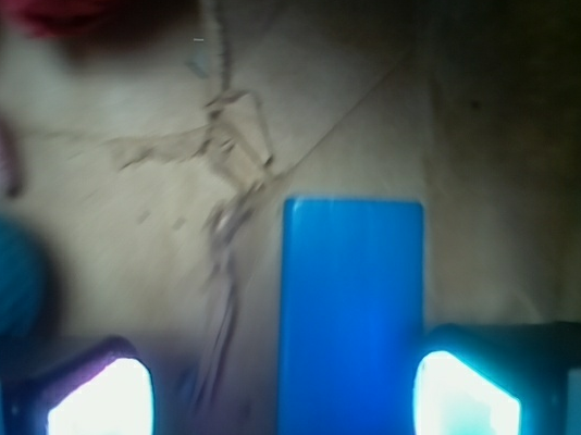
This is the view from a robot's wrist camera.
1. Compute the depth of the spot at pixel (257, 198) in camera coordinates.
Roughly 9 cm.
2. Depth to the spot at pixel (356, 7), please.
Roughly 10 cm.
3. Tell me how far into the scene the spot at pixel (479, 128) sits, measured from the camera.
Roughly 10 cm.
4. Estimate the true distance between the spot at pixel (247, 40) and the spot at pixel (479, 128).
Roughly 7 cm.
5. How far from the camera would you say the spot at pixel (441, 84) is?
Roughly 10 cm.
